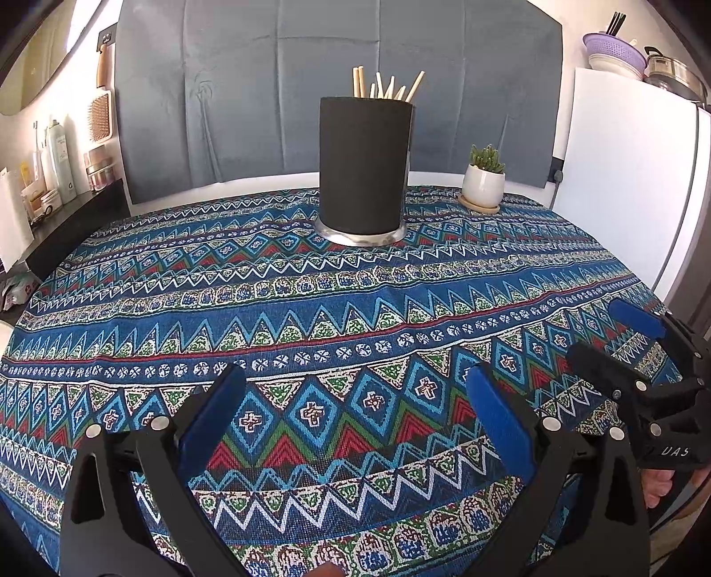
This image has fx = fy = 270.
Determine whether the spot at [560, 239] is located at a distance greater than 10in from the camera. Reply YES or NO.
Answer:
YES.
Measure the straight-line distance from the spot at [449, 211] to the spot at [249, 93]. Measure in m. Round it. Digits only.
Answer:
0.44
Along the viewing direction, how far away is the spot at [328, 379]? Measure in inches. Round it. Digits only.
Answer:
7
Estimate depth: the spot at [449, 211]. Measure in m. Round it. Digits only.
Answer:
0.41
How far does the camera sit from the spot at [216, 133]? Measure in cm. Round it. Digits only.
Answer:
44
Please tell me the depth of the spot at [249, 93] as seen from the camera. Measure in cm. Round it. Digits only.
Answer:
41
